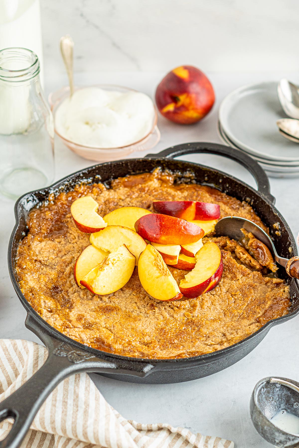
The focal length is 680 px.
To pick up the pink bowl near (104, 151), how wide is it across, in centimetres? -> 12.6 cm
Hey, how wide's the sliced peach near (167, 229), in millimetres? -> 27 mm
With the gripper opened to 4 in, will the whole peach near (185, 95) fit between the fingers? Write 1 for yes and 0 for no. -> 1
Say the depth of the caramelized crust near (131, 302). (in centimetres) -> 63.7 cm
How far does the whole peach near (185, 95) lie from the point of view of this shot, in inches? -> 32.4 in
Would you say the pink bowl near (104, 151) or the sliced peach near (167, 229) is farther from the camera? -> the pink bowl
